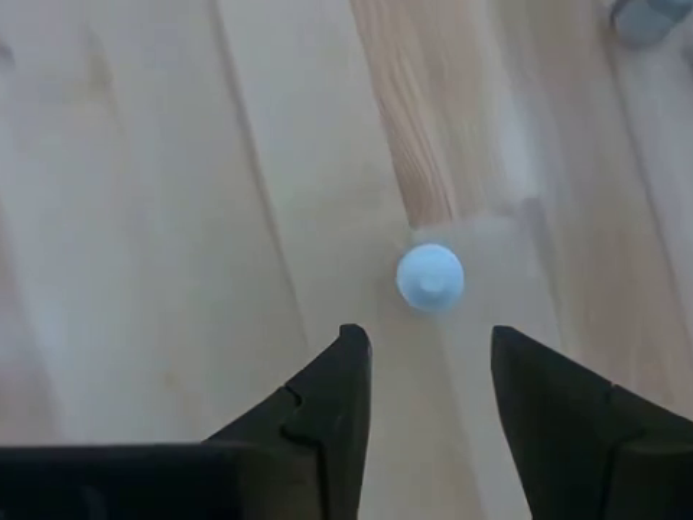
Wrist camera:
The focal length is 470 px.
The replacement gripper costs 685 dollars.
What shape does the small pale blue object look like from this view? It looks round.
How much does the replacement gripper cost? The replacement gripper costs 685 dollars.
Which lies at a shorter distance from the camera: the spot at <129, 374> or the spot @ <430, 278>? The spot @ <430, 278>
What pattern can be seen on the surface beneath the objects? Wood grain
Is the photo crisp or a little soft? The photo is a little soft and blurry.
Distance of the spot at <29, 213> relative to the spot @ <430, 278>, in cm? No need to be exact. 14 cm
